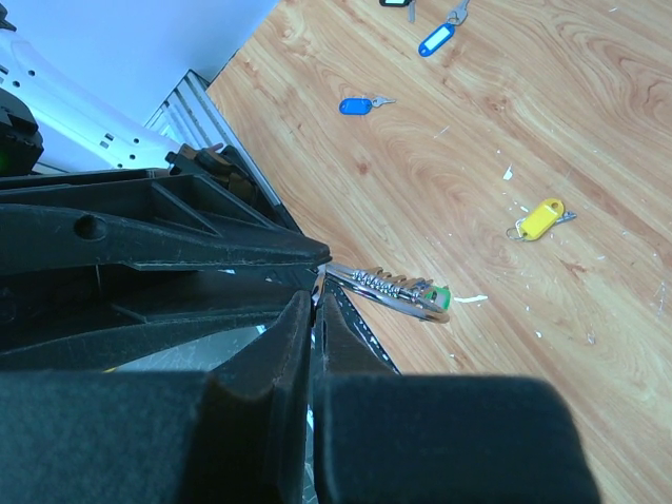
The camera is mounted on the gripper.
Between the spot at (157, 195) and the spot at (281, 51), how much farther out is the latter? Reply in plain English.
Just about 18.3 inches.

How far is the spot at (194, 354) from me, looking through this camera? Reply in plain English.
It's 23.6 inches away.

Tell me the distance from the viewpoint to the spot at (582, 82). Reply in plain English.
The camera is 16.3 inches from the spot at (582, 82).

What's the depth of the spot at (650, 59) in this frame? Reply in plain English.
It's about 15.3 inches away.

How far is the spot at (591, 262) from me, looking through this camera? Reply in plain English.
15.1 inches, roughly.

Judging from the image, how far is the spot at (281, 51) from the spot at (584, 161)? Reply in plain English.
That's roughly 18.2 inches.

